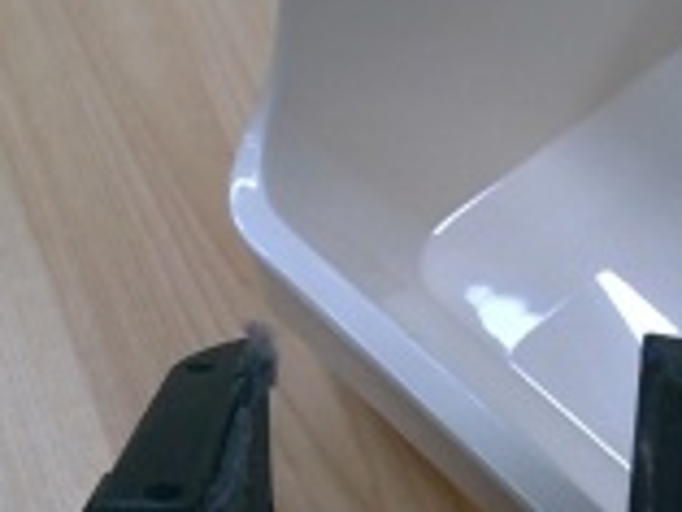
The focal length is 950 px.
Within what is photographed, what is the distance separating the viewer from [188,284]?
0.195m

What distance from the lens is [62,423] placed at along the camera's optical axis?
177 millimetres

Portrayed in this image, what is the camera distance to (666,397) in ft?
0.290

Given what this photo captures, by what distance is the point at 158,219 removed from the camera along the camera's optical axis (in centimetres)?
20.5

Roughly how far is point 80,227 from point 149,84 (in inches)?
1.70

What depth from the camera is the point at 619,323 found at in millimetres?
185

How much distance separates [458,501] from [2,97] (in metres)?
0.140

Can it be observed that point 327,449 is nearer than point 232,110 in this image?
Yes

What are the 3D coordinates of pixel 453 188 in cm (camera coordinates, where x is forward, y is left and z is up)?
(19.8, -2.4, 1.4)

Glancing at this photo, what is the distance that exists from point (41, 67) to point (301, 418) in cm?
11.2

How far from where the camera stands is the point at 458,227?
0.198 metres

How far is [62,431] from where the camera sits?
176mm

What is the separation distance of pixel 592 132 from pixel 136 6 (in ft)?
0.382

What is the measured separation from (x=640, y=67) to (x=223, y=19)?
0.332ft

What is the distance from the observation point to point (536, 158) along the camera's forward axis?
0.684 feet

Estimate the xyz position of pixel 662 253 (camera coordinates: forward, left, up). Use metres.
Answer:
(0.194, -0.067, 0.000)

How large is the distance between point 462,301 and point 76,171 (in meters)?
0.090

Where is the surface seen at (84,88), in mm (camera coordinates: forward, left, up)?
(227, 59, 38)

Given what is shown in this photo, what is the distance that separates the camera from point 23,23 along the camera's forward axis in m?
0.240
